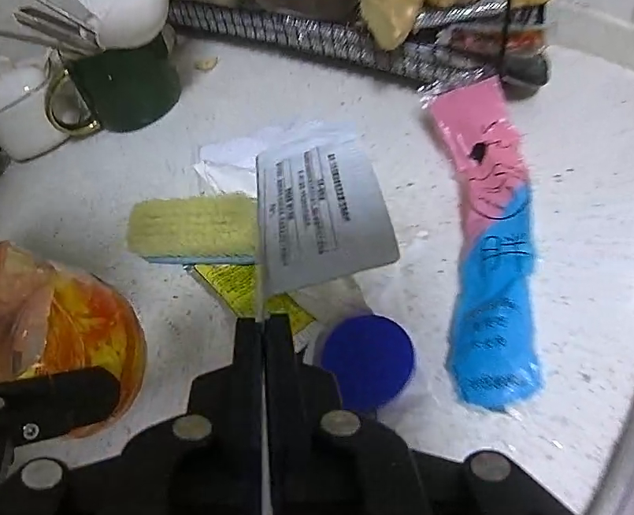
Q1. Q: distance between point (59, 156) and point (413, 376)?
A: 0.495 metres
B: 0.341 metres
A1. B

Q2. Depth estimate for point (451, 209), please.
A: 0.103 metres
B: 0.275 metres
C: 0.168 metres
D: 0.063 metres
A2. B

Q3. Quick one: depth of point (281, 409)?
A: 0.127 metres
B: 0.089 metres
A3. B

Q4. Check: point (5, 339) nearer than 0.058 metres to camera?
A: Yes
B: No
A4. B

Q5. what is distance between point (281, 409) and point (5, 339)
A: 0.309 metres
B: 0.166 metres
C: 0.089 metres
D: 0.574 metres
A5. C

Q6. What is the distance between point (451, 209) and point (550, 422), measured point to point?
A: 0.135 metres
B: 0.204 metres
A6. A

